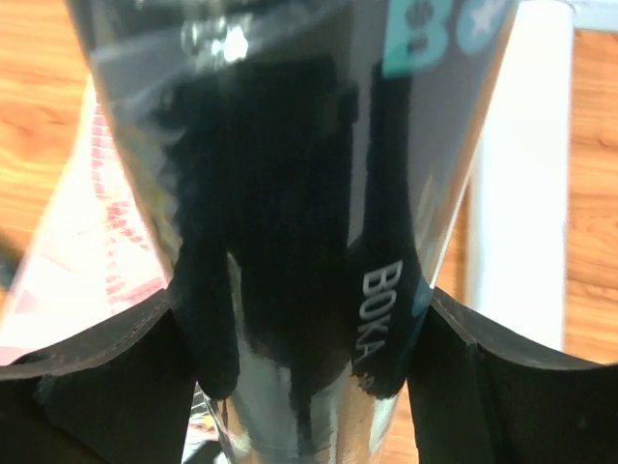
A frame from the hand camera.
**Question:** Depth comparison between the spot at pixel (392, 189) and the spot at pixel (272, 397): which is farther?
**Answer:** the spot at pixel (272, 397)

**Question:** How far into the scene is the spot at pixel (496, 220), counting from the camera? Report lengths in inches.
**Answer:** 11.7 inches

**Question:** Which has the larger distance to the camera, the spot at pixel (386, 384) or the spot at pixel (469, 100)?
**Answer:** the spot at pixel (386, 384)

